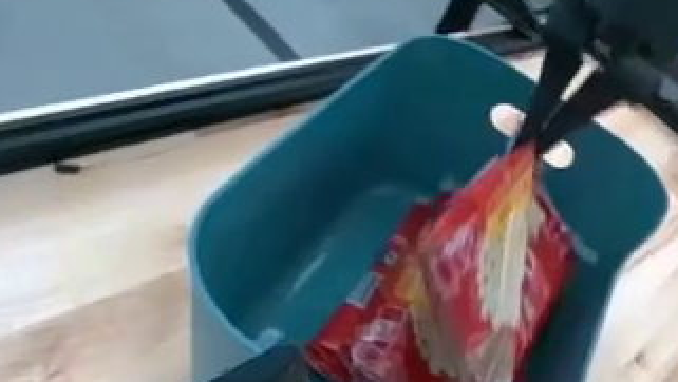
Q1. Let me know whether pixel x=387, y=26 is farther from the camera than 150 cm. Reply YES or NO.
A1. YES.

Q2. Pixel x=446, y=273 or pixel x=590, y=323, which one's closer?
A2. Pixel x=446, y=273.

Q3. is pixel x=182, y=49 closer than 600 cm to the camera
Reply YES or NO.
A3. YES.

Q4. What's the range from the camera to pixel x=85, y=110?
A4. 45.8 cm.

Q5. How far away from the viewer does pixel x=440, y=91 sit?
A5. 45.7 cm.

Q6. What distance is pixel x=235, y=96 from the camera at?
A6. 51.1 cm.

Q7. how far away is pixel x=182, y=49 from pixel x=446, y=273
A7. 208.5 cm.

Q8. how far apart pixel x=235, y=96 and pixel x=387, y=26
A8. 237.8 cm.

